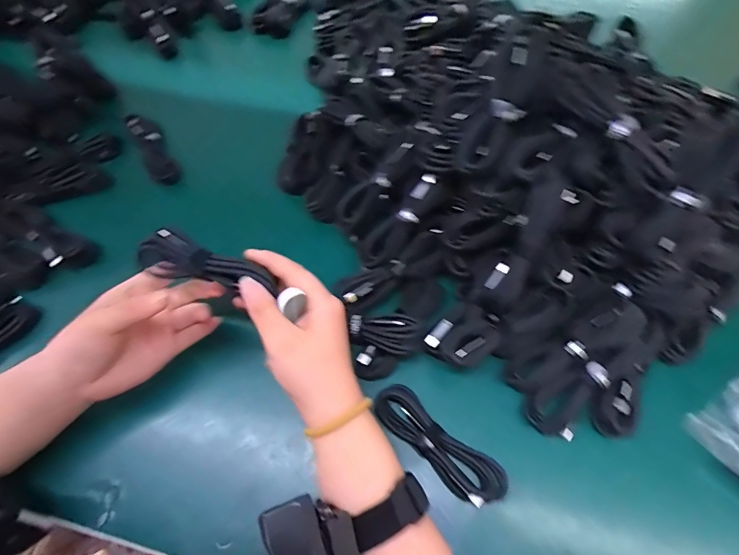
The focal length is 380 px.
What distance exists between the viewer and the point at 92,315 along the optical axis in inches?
10.57

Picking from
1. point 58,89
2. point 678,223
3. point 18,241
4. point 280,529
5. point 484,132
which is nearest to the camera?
point 280,529

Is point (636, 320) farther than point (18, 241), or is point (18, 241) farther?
point (18, 241)

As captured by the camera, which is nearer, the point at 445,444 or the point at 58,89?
the point at 445,444

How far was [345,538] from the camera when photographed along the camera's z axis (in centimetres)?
21.6

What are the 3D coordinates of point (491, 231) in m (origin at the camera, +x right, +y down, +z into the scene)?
(0.103, -0.039, 0.318)

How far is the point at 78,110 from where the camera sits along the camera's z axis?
0.502 metres

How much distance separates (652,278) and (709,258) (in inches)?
3.04

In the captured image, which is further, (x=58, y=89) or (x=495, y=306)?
(x=58, y=89)

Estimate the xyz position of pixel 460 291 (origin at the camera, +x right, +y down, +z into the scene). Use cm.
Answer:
(8.4, 1.3, 35.2)

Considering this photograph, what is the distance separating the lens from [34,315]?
358 mm

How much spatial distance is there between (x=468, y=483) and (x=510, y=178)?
0.759 feet

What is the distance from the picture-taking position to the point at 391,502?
229mm

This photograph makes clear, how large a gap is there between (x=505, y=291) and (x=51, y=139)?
0.568m

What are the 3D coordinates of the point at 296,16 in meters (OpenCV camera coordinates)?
(-0.114, -0.407, 0.590)

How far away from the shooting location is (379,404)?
313mm

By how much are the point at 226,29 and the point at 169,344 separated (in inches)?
19.79

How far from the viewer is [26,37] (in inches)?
22.48

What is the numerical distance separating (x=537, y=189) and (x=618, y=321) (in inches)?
5.07

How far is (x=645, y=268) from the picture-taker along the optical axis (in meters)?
0.300

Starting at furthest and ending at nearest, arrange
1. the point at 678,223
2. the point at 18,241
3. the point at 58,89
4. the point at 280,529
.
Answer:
the point at 58,89, the point at 18,241, the point at 678,223, the point at 280,529

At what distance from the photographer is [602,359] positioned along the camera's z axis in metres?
0.309

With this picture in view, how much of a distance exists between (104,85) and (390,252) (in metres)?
0.468
